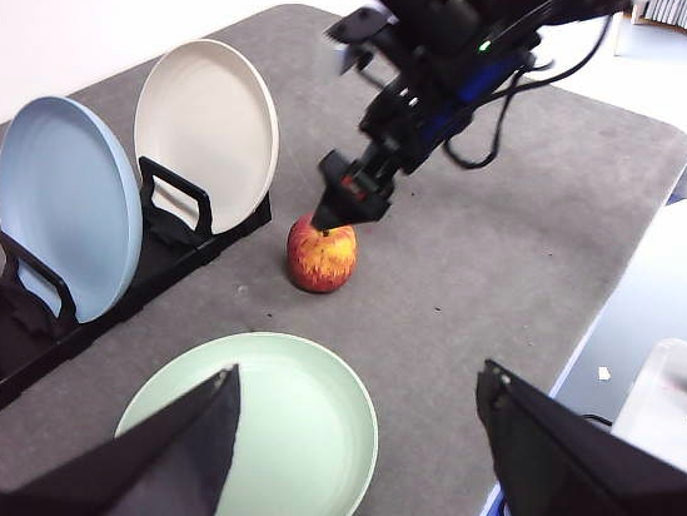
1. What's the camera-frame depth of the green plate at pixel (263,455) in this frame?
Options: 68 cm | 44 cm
44 cm
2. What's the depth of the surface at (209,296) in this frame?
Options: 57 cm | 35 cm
57 cm
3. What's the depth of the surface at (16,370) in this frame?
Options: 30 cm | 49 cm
49 cm
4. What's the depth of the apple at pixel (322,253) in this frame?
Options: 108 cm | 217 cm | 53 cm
53 cm
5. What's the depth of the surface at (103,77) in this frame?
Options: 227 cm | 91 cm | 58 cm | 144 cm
91 cm
